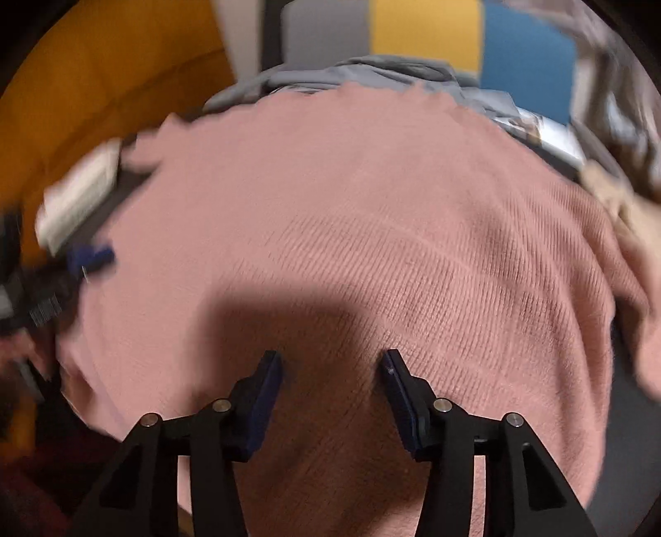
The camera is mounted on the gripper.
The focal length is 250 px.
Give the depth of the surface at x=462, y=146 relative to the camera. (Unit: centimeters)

roughly 21.4 centimeters

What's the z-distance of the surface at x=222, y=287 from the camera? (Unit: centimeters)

roughly 15.6 centimeters

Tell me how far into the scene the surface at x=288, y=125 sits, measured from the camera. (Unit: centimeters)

roughly 26.7 centimeters

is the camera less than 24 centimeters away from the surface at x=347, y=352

yes

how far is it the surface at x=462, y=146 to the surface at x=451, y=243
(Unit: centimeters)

roughly 15.5 centimeters

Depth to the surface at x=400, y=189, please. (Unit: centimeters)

roughly 17.7 centimeters

